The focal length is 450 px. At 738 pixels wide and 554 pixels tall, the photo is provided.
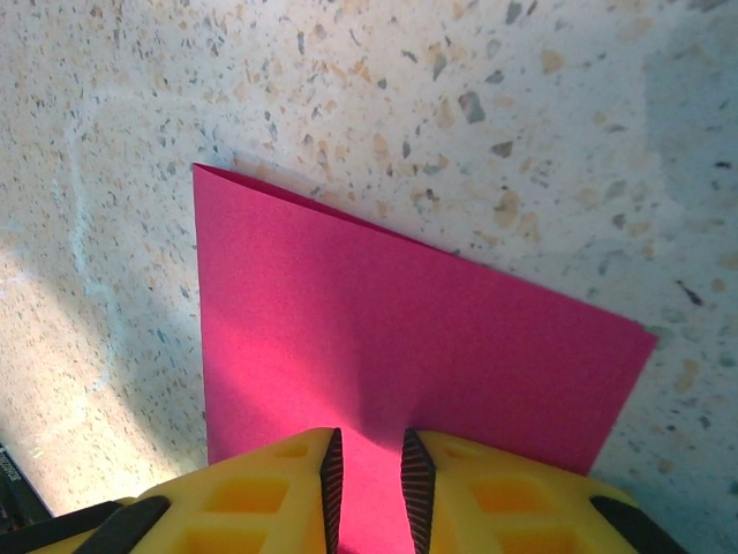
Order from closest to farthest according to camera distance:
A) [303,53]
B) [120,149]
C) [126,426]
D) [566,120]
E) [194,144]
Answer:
[566,120]
[303,53]
[194,144]
[120,149]
[126,426]

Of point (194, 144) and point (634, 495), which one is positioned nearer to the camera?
point (634, 495)

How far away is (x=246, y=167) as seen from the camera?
0.325 ft

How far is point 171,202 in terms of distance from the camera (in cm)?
12.1

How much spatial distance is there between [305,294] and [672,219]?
0.217 feet

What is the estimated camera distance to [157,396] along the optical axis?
0.163m

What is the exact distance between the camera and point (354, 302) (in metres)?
0.088

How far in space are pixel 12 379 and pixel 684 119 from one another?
1.250ft

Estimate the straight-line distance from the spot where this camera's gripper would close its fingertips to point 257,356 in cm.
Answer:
3.9

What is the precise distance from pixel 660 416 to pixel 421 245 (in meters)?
0.043

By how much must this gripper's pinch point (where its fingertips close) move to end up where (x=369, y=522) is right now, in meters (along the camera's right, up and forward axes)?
(-0.002, -0.023, 0.014)

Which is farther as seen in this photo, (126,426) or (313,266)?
(126,426)

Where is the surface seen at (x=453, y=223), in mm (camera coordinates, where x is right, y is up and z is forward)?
(13, 9, 73)

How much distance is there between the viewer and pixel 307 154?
8.7 cm

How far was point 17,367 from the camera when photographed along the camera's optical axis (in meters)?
0.279

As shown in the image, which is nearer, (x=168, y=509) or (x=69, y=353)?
(x=168, y=509)

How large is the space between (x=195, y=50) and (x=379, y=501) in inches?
4.28

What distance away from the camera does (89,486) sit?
0.841ft

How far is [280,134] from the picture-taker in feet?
0.295

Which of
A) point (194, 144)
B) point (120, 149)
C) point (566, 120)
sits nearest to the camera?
point (566, 120)

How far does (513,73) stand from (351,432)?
0.077 metres

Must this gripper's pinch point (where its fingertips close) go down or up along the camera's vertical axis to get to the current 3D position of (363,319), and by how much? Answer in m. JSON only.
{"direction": "up", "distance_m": 0.027}

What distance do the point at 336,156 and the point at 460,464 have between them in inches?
2.25

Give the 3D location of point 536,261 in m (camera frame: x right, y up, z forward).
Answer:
(0.024, 0.003, 0.066)

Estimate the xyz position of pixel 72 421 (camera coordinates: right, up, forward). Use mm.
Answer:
(-161, -75, 240)

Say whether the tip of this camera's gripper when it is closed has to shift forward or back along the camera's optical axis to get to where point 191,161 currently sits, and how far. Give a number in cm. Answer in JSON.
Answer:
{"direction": "forward", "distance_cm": 1.7}

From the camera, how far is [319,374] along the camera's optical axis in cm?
10.0
